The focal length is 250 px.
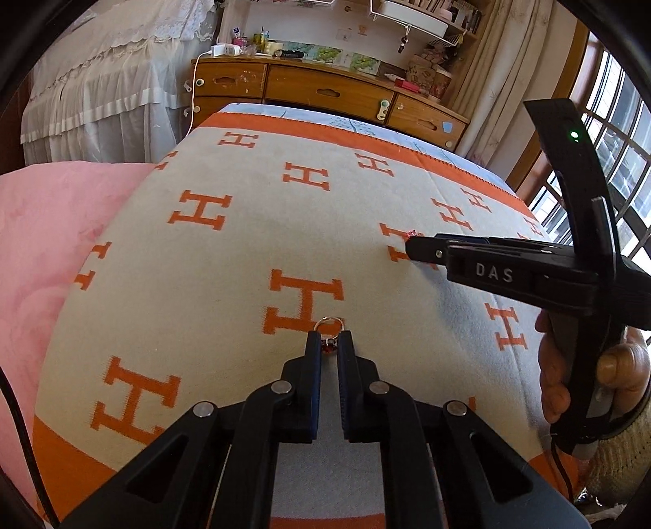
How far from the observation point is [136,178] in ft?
1.24

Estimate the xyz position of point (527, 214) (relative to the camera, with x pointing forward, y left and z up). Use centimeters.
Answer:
(38.3, -42.5, 13.0)

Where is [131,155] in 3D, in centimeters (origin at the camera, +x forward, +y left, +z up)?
(81.3, 90.9, 57.1)

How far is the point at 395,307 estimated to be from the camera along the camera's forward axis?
6.26 inches

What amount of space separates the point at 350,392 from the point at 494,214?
1.204 ft

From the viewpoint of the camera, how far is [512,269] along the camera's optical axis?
8.5cm

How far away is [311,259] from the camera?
0.553 ft

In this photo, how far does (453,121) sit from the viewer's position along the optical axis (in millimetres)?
784

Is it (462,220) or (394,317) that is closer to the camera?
(394,317)

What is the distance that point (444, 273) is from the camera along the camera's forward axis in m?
0.19

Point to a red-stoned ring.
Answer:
[328,326]

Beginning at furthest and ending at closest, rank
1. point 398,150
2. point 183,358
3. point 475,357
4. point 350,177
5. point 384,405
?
point 398,150, point 350,177, point 475,357, point 183,358, point 384,405

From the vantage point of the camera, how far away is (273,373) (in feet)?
0.38

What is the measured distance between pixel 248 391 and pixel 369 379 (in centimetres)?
6.0

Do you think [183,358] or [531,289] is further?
[183,358]

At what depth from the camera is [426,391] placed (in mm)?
125

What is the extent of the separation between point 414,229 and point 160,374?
8.90 inches

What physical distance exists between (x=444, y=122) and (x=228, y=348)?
1.10 metres
